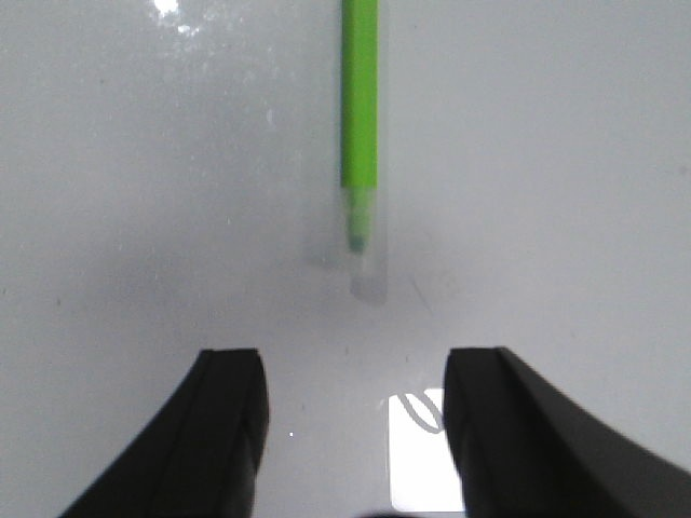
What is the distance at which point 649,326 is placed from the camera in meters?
0.23

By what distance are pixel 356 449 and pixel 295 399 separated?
0.107 ft

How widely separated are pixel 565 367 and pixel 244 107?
0.579ft

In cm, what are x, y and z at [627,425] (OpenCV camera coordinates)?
(11.9, 7.4, 22.3)

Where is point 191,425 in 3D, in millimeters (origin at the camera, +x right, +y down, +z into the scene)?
(-24, 29, 87)

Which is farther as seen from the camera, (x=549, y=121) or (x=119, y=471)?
(x=549, y=121)

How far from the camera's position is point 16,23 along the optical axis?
23.6cm

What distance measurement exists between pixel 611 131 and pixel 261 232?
0.518 ft

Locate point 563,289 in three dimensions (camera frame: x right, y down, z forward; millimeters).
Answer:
(94, 18, 228)

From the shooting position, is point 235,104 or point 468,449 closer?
point 468,449

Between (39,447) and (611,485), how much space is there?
22.7 centimetres

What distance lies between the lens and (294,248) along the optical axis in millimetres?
228

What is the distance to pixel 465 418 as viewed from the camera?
0.10 m

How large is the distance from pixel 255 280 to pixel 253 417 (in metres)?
0.13

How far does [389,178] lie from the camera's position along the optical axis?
231mm

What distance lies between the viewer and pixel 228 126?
9.16 inches

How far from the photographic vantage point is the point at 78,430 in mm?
222

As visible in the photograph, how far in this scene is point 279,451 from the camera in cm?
22.2

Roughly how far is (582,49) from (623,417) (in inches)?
6.25

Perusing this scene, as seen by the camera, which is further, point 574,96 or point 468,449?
point 574,96

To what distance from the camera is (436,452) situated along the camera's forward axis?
222 millimetres
